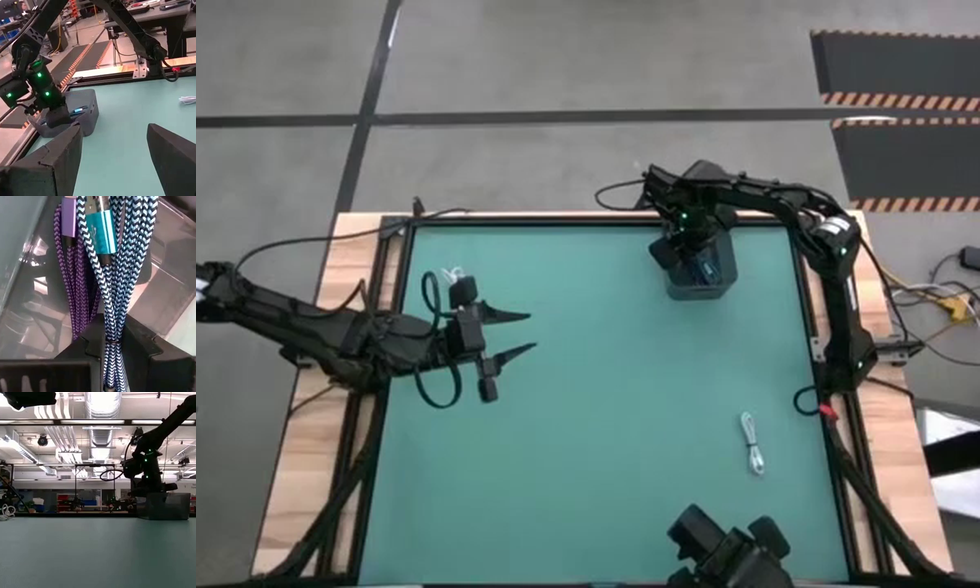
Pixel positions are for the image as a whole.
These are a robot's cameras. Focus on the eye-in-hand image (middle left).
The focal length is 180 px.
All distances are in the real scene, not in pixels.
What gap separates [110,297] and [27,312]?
0.058 metres

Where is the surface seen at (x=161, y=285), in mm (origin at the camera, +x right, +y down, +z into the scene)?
(43, -6, 122)

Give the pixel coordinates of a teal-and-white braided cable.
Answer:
(113, 277)

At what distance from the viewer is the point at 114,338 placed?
91mm

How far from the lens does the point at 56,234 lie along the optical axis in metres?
0.092

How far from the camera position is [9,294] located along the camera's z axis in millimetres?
106

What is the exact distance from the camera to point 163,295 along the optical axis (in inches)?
4.92

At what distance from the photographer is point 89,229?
0.078 meters

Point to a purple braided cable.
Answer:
(71, 277)

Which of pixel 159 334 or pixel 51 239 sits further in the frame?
pixel 159 334

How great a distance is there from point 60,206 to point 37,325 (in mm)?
74

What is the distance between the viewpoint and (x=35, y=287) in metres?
0.107

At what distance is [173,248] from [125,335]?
0.065m

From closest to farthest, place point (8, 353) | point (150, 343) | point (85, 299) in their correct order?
point (150, 343)
point (85, 299)
point (8, 353)

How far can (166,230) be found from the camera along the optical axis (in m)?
0.106

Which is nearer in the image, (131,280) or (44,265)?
(131,280)

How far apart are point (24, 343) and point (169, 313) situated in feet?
0.347

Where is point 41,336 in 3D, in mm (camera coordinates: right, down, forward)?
(-38, 29, 120)

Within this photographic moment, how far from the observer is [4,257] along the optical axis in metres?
0.097
